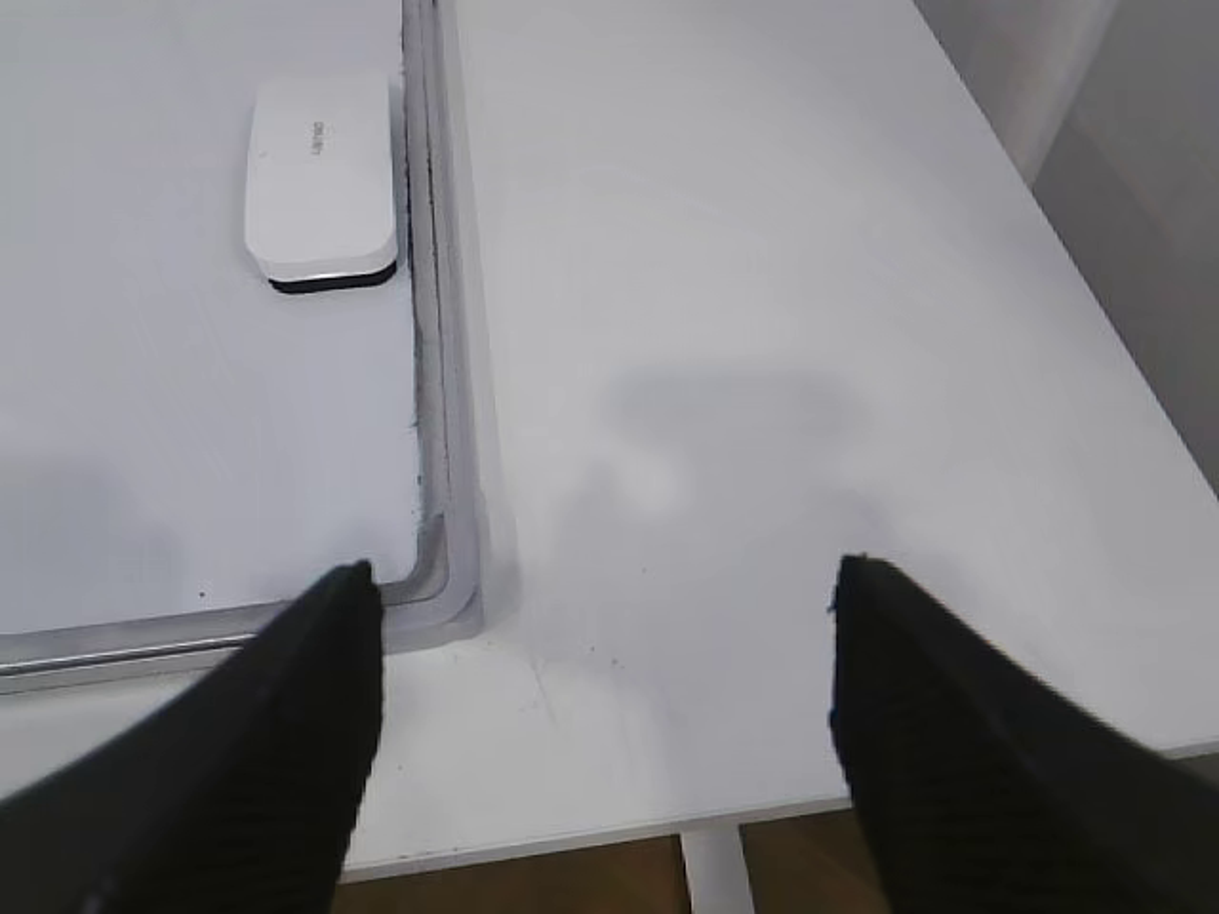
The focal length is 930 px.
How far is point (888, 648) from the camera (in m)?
0.098
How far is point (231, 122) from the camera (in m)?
0.476
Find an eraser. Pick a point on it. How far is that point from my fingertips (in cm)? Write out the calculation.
Where the fingertips would meet: at (604, 618), depth ≈ 12.1 cm
Eraser: at (322, 179), depth ≈ 40.2 cm
Forward = object depth − fingertip depth = 40.2 − 12.1 = 28.1 cm
Right of the fingertips ≈ -12.4 cm
Down from the fingertips ≈ -12.9 cm
Straight-line distance = √(forward² + right² + down²) = √(28.1² + (-12.4)² + (-12.9)²) = 33.3 cm
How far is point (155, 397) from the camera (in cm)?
37.4
